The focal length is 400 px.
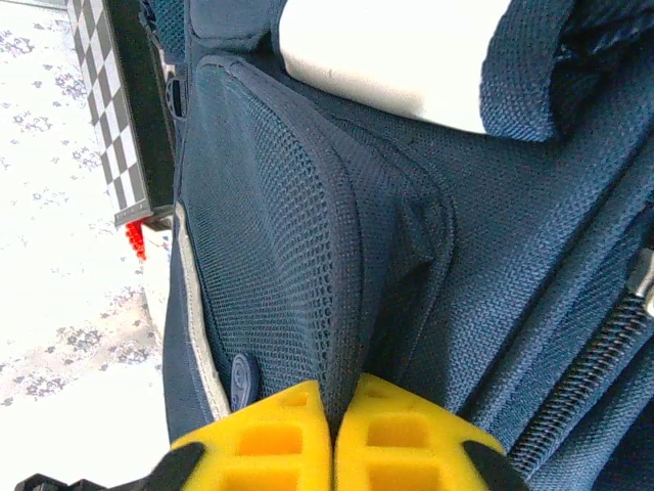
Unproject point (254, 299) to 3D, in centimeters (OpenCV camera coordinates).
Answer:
(-2.4, 1.7, 13.0)

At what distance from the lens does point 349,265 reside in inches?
3.02

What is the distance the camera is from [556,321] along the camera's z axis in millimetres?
74

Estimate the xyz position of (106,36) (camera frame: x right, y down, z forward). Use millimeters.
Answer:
(-235, -222, 419)

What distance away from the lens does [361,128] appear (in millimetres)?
107

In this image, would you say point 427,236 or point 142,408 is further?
point 142,408

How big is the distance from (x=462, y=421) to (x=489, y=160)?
5.0 cm

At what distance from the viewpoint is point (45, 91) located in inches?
24.10

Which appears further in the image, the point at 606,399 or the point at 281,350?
the point at 281,350

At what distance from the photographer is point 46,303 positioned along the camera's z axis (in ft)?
2.02

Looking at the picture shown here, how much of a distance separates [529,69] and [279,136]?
0.182ft

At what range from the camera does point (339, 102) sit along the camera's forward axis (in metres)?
0.11

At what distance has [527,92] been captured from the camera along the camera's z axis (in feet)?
0.22

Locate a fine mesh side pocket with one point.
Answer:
(276, 235)

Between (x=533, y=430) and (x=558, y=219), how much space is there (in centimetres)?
4.7

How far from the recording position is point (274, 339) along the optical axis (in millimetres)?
116
